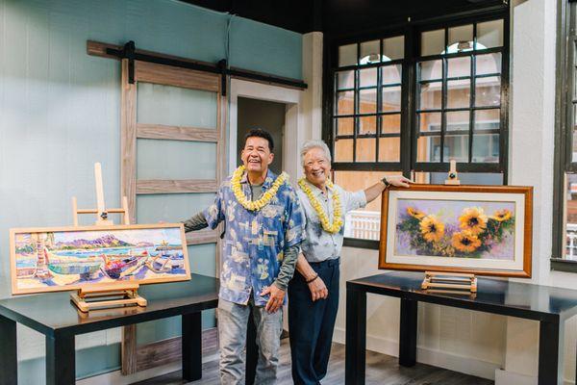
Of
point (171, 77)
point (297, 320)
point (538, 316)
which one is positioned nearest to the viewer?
point (538, 316)

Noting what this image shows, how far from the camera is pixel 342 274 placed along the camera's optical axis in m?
4.96

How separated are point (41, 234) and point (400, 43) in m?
3.08

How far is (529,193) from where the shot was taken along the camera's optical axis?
342 centimetres

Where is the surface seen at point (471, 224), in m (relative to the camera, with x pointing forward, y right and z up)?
(3.52, 1.09, -0.19)

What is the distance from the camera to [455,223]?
11.7 feet

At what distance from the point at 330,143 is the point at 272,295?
2.40 meters

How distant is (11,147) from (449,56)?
3.07 metres

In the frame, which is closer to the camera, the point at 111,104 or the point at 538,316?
the point at 538,316

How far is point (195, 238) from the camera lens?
4.35 meters

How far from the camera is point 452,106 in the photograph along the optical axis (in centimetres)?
442

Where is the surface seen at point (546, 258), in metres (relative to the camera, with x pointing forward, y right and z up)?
(3.81, 1.66, -0.42)

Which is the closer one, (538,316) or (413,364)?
(538,316)

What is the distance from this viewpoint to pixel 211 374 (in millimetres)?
4199

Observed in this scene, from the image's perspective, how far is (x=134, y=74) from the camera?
393 cm

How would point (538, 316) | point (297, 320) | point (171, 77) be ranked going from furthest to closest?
point (171, 77) → point (297, 320) → point (538, 316)

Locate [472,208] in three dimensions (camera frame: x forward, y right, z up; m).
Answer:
(3.53, 1.10, -0.09)

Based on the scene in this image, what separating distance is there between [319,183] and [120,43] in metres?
1.63

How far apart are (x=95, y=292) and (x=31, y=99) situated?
1310 mm

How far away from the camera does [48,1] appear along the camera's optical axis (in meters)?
3.57

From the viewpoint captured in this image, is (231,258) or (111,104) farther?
(111,104)

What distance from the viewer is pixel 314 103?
203 inches

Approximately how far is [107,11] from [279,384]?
2.71 m
